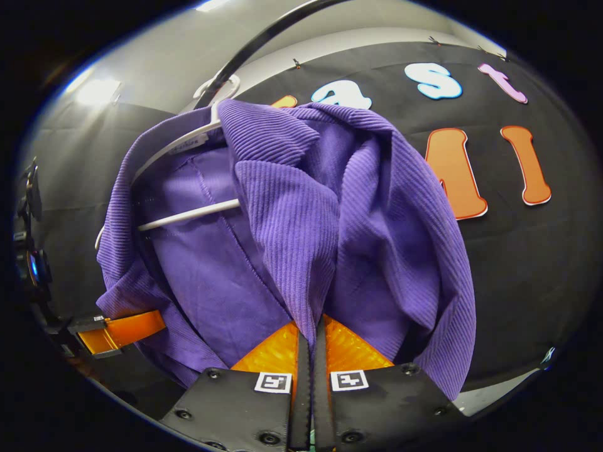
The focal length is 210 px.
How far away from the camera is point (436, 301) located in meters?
0.120

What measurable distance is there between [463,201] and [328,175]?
562 mm

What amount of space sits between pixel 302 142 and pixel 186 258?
176 mm

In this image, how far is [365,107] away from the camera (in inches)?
23.44

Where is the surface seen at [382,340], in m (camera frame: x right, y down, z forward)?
(0.066, 0.108, 0.132)

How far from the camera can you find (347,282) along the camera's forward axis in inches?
5.54

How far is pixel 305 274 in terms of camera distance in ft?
0.390

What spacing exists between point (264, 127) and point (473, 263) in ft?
2.268

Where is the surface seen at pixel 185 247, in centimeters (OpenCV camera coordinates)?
(-12.7, 2.6, 19.4)

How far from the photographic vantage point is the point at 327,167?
0.155 m

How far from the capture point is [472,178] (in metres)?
0.436

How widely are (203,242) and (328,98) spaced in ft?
2.617

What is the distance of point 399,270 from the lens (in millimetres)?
128

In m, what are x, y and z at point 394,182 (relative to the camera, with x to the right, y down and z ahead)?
(0.064, -0.034, 0.126)

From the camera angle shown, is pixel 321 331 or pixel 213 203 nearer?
pixel 321 331

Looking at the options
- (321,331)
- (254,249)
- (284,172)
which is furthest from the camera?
(254,249)

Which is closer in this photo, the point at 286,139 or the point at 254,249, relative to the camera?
the point at 286,139

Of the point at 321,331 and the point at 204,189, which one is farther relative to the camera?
the point at 204,189

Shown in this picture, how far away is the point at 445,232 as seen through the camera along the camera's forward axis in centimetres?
11.3

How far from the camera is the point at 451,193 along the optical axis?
478 mm

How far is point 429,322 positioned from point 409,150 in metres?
0.147

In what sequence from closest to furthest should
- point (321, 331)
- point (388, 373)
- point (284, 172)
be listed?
1. point (388, 373)
2. point (321, 331)
3. point (284, 172)

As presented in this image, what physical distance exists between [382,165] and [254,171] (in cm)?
9.5
